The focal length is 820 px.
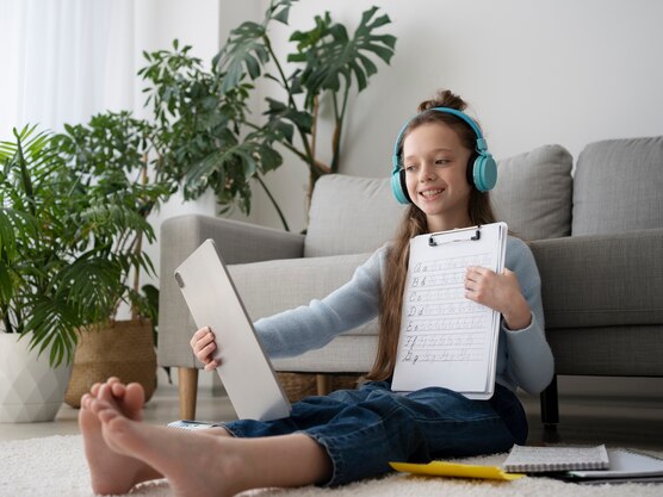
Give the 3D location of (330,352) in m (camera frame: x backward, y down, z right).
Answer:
(-2.06, 0.26, 0.00)

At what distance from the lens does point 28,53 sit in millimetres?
3328

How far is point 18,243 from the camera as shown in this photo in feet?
7.93

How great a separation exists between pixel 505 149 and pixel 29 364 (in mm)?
1827

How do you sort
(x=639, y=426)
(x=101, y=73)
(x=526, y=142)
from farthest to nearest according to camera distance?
(x=101, y=73)
(x=526, y=142)
(x=639, y=426)

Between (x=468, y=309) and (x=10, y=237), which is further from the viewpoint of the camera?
(x=10, y=237)

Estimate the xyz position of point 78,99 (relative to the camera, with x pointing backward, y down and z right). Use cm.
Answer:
(-351, -64, -109)

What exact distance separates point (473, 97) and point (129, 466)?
2.45 m

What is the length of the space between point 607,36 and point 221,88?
1445 mm

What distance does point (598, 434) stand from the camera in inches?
78.2

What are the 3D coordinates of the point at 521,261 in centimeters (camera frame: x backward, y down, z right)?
(-150, 2, 35)

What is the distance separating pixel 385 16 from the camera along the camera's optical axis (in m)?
3.21

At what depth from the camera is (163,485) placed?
1087 mm

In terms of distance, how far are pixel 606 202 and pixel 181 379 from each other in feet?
4.26

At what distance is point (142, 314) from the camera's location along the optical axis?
9.84 ft

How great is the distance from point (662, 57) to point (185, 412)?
1.95 metres

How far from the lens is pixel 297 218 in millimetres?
3641

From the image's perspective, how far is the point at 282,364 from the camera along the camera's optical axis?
83.7 inches

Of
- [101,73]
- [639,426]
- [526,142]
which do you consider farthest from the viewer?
[101,73]

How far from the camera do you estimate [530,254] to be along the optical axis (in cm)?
153

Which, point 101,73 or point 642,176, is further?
point 101,73

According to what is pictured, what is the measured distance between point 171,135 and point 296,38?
2.11ft
